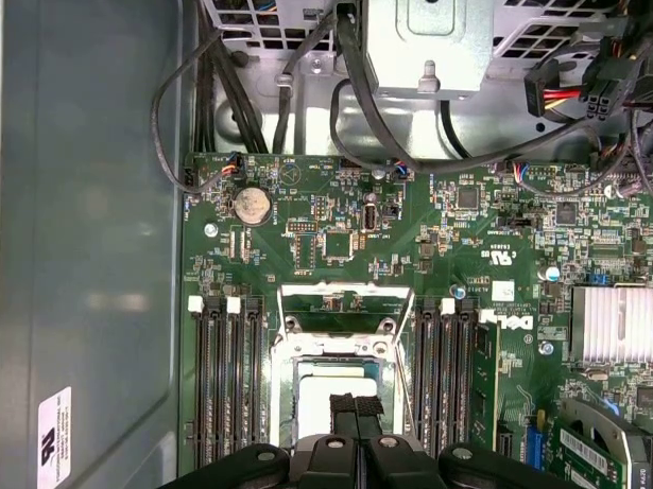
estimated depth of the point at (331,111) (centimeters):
25.1
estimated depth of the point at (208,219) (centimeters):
24.0
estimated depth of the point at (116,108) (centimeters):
16.4
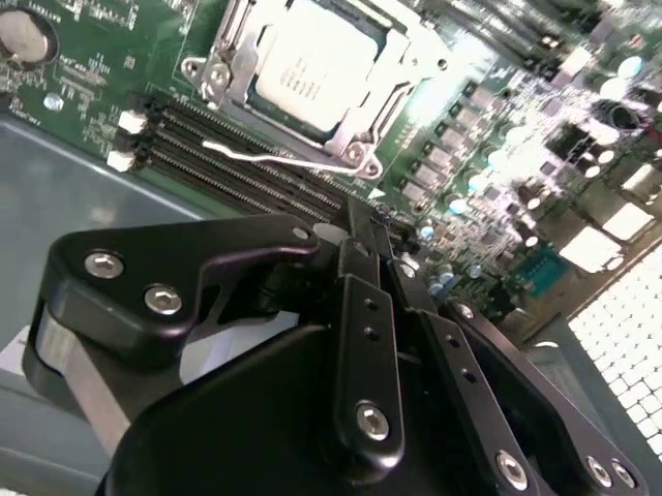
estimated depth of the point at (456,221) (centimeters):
21.5
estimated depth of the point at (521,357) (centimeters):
10.6
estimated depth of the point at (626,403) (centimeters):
15.9
